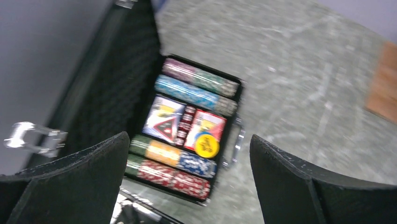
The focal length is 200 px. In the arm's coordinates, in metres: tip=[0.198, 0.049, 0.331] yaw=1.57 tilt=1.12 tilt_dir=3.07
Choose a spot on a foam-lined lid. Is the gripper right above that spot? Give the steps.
Foam-lined lid: pixel (105, 84)
Where the gripper would land: (176, 150)
Offset right in the image ≈ -0.104 m
Offset up in the image ≈ 0.082 m
Image right, in the arm's axes = (cos(yaw), sin(yaw)) = (cos(1.57), sin(1.57)) = (0.001, 1.000)
Image up, in the arm's axes = (-sin(yaw), cos(yaw)) = (-1.000, 0.001)
Move = offset right × image right + offset up × image up = -0.104 × (0.001, 1.000) + 0.082 × (-1.000, 0.001) = (-0.082, -0.104) m
Target = tip + move = (0.198, 0.049) + (-0.082, -0.104) = (0.116, -0.055) m
Distance to move = √((-0.082)² + (-0.104)²) = 0.132 m
Lined up (within 0.02 m)? 0.132 ≥ 0.02, so no
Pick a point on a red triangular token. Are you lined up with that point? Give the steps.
Red triangular token: pixel (164, 123)
Where the gripper would land: (176, 150)
Offset right in the image ≈ -0.027 m
Offset up in the image ≈ 0.061 m
Image right, in the arm's axes = (cos(yaw), sin(yaw)) = (cos(1.57), sin(1.57)) = (0.001, 1.000)
Image up, in the arm's axes = (-sin(yaw), cos(yaw)) = (-1.000, 0.001)
Move = offset right × image right + offset up × image up = -0.027 × (0.001, 1.000) + 0.061 × (-1.000, 0.001) = (-0.061, -0.027) m
Target = tip + move = (0.198, 0.049) + (-0.061, -0.027) = (0.137, 0.022) m
Distance to move = √((-0.061)² + (-0.027)²) = 0.067 m
Lined up (within 0.02 m)? 0.067 ≥ 0.02, so no
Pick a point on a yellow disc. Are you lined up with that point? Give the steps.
Yellow disc: pixel (206, 146)
Where the gripper would land: (176, 150)
Offset right in the image ≈ 0.065 m
Offset up in the image ≈ 0.010 m
Image right, in the arm's axes = (cos(yaw), sin(yaw)) = (cos(1.57), sin(1.57)) = (0.001, 1.000)
Image up, in the arm's axes = (-sin(yaw), cos(yaw)) = (-1.000, 0.001)
Move = offset right × image right + offset up × image up = 0.065 × (0.001, 1.000) + 0.010 × (-1.000, 0.001) = (-0.010, 0.065) m
Target = tip + move = (0.198, 0.049) + (-0.010, 0.065) = (0.188, 0.114) m
Distance to move = √((-0.010)² + 0.065²) = 0.066 m
Lined up (within 0.02 m)? 0.066 ≥ 0.02, so no
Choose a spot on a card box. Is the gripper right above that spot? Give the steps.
Card box: pixel (208, 125)
Where the gripper would land: (176, 150)
Offset right in the image ≈ 0.071 m
Offset up in the image ≈ 0.057 m
Image right, in the arm's axes = (cos(yaw), sin(yaw)) = (cos(1.57), sin(1.57)) = (0.001, 1.000)
Image up, in the arm's axes = (-sin(yaw), cos(yaw)) = (-1.000, 0.001)
Move = offset right × image right + offset up × image up = 0.071 × (0.001, 1.000) + 0.057 × (-1.000, 0.001) = (-0.057, 0.071) m
Target = tip + move = (0.198, 0.049) + (-0.057, 0.071) = (0.141, 0.120) m
Distance to move = √((-0.057)² + 0.071²) = 0.091 m
Lined up (within 0.02 m)? 0.091 ≥ 0.02, so no
